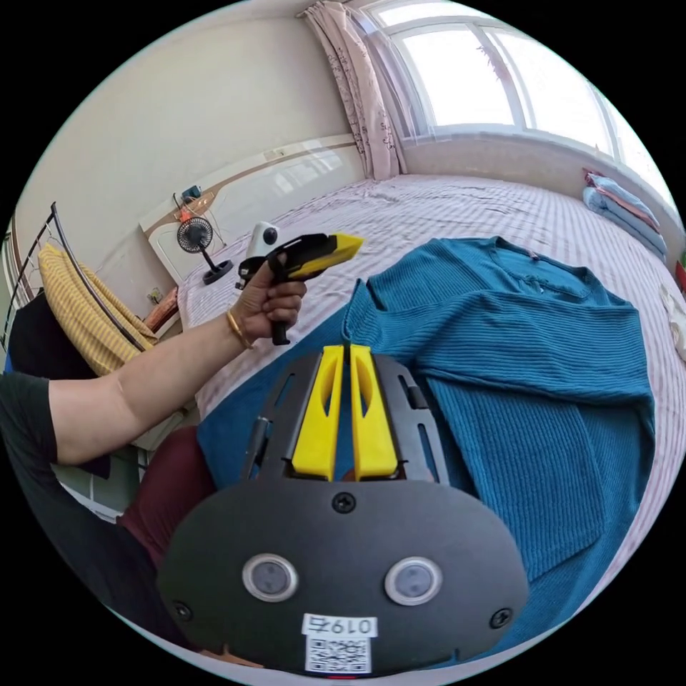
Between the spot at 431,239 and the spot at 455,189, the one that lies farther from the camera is the spot at 455,189.
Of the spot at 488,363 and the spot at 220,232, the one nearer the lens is the spot at 488,363.
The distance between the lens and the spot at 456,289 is 388 millimeters.
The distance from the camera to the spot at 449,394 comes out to 259 millimeters.
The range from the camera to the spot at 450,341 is 309 millimeters.
